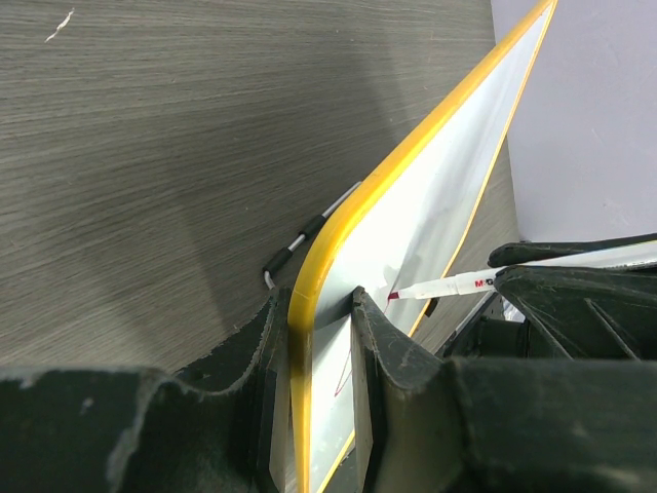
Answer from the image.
Looking down from my wrist, is the marker off to my left?
Answer:
Nope.
Give the along-axis distance from the fingertip plane to the marker.
Answer:
2.2 cm.
